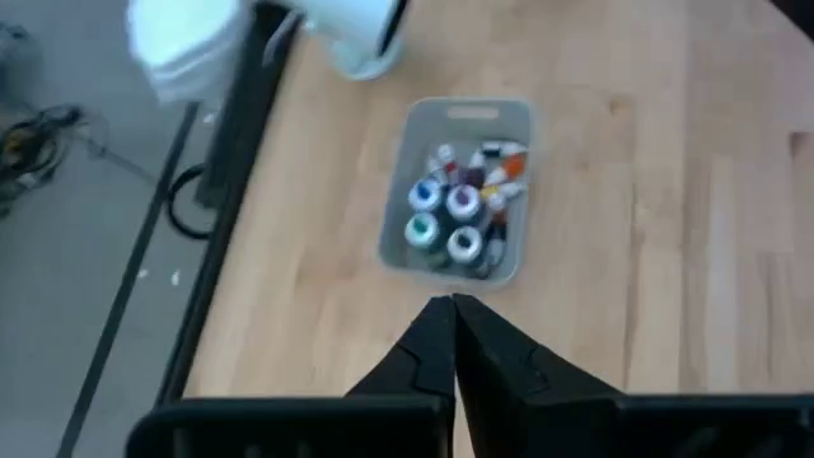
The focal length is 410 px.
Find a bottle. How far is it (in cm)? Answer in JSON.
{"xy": [425, 237], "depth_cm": 38.4}
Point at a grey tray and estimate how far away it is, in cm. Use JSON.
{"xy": [462, 121], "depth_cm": 46.7}
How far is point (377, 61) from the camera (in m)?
0.579
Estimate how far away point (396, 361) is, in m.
0.070
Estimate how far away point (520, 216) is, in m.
0.465
